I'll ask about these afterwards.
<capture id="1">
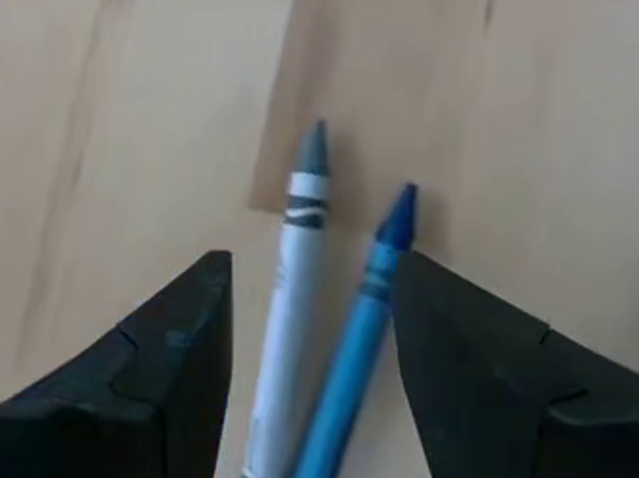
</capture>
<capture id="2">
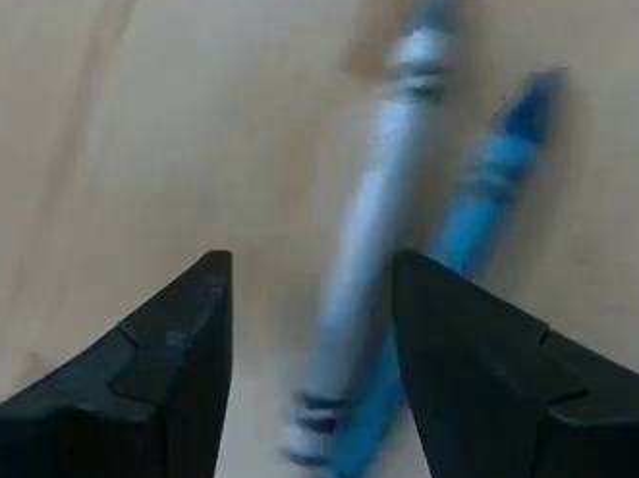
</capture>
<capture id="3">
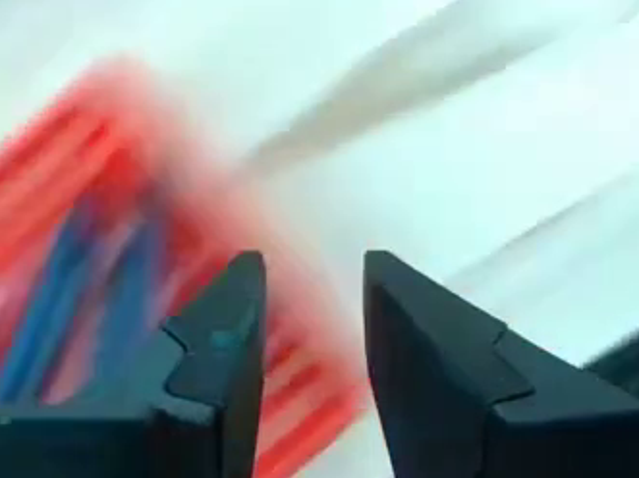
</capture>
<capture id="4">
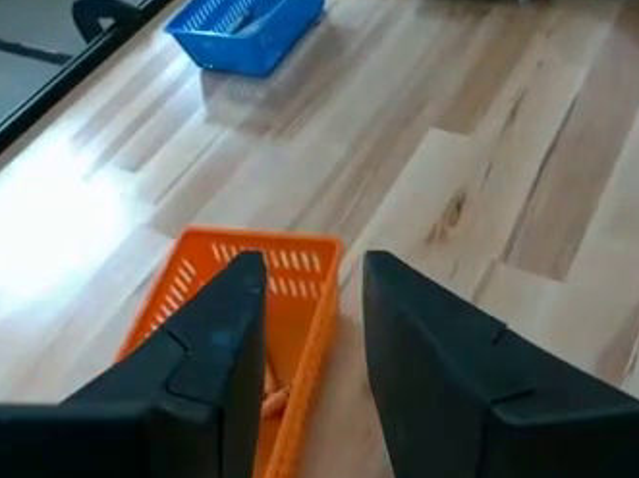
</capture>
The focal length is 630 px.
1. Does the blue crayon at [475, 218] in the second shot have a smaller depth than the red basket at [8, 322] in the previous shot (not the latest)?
yes
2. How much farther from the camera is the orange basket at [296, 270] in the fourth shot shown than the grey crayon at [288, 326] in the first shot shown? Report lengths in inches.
10.2 inches
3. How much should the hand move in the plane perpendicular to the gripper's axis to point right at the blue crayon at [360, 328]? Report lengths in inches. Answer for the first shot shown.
0.4 inches right, 0.8 inches down
